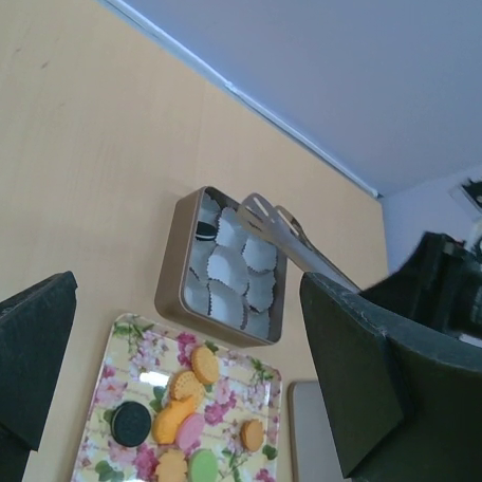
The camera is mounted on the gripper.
Prompt: Which way must you shift to be aligned with the black cookie at pixel (131,419): left or right? Answer in a sentence.
Response: The black cookie at pixel (131,419) lies to the gripper's left.

Prompt: Looking at this frame, how far are the fingertips from the tray at pixel (145,352)? Answer in a sentence.
Response: The Euclidean distance from the gripper fingertips to the tray at pixel (145,352) is 373 mm.

Prompt: Would you say the orange cookie at pixel (204,360) is less than 1000 mm from the gripper's fingertips?
Response: Yep

Prompt: How far are the fingers' ends from the green cookie at pixel (204,461)? Answer in a sentence.
Response: The distance from the fingertips to the green cookie at pixel (204,461) is 434 mm.

